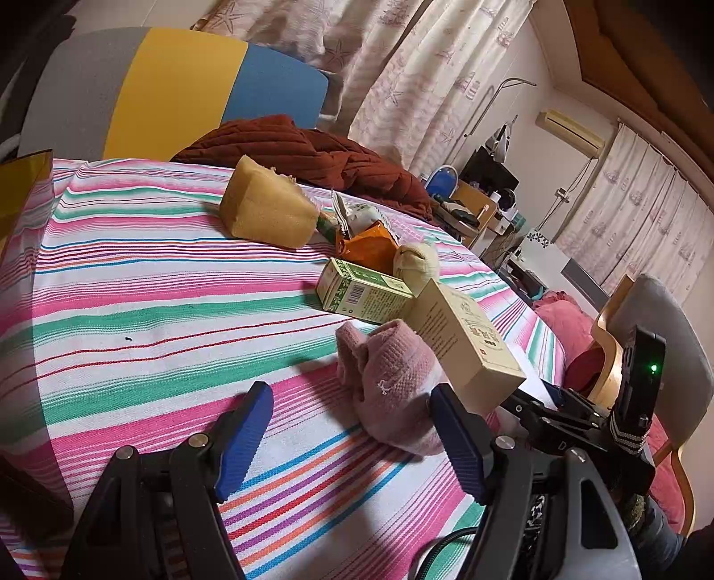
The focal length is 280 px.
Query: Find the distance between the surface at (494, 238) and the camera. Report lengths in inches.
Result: 86.6
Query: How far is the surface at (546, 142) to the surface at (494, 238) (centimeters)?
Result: 151.9
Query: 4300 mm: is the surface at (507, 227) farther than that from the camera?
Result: no
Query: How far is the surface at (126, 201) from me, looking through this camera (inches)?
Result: 7.0
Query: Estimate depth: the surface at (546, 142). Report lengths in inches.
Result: 80.1
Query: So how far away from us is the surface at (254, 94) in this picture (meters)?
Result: 0.667
